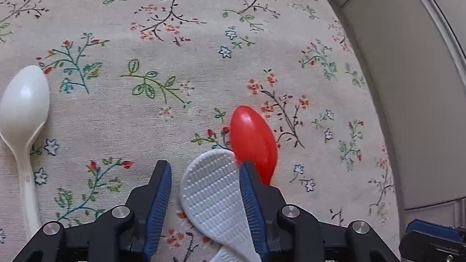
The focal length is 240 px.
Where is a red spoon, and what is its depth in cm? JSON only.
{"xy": [251, 138], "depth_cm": 13.3}
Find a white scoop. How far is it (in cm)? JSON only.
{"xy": [23, 107], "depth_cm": 9.9}
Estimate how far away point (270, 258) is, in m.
0.06
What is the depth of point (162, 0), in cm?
17.2
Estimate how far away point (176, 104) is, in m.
0.14
